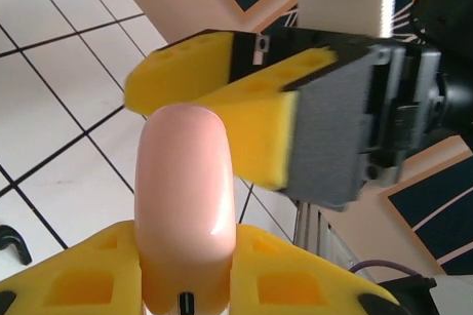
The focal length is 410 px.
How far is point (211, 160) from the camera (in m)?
0.079
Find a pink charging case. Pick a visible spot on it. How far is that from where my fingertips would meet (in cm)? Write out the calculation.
Where the fingertips would meet: at (186, 247), depth ~ 9.4 cm
Pink charging case: at (183, 210), depth ~ 7.3 cm
Ahead = object depth - fingertip depth = 7.3 - 9.4 = -2.1 cm
Right of the fingertips ~ -0.1 cm
Down from the fingertips ~ -1.4 cm
Straight-line distance = sqrt(ahead**2 + right**2 + down**2) = sqrt((-2.1)**2 + (-0.1)**2 + (-1.4)**2) = 2.5 cm
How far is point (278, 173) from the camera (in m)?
0.131
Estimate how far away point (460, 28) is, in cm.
19.5
